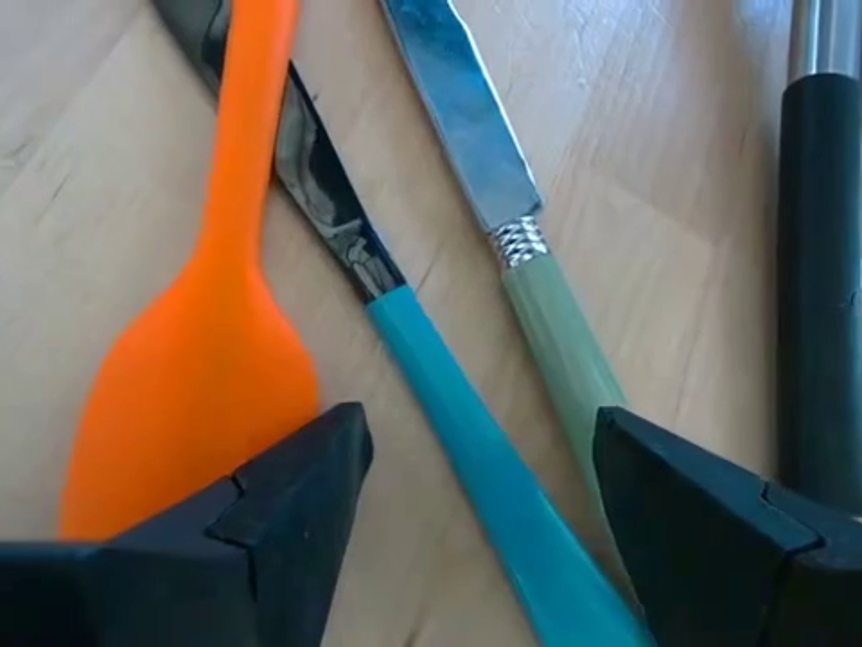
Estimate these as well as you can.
Suppose the image is cut down the middle and the two halves trade places. Would the green-handled knife seen at 561,342 then sit in the right-hand half? no
Which side of the frame, right or left, would you cut away to lose the orange spatula seen at 207,342 while keeping the green-handled knife seen at 561,342? left
Taking the orange spatula seen at 207,342 as zero, is the gripper's sideways error toward the camera's right or left? right
